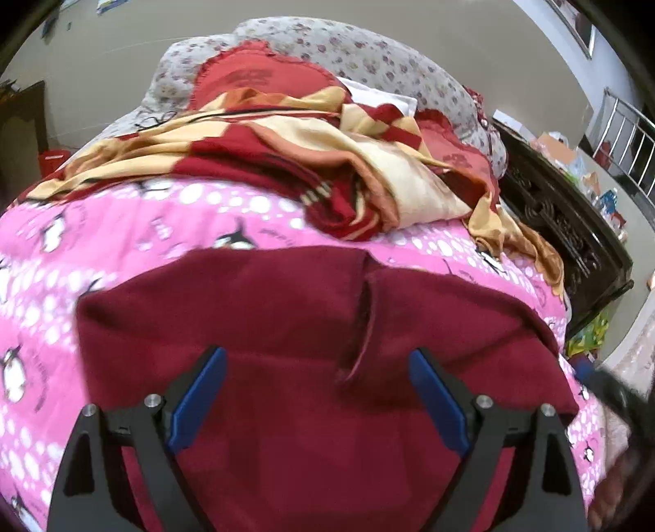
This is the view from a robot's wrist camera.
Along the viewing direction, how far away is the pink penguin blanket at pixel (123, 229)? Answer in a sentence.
From the viewpoint of this photo, the pink penguin blanket at pixel (123, 229) is 15.1 centimetres away.

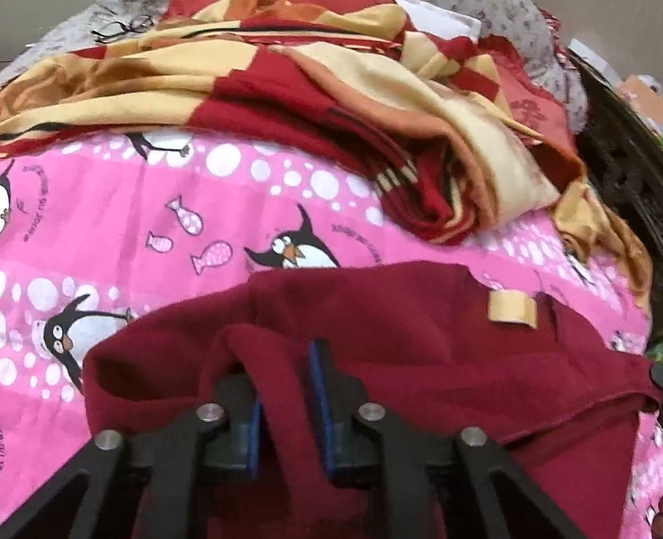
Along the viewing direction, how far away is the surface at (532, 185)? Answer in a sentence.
From the viewpoint of this photo, the surface at (532, 185) is 25.1 centimetres away.

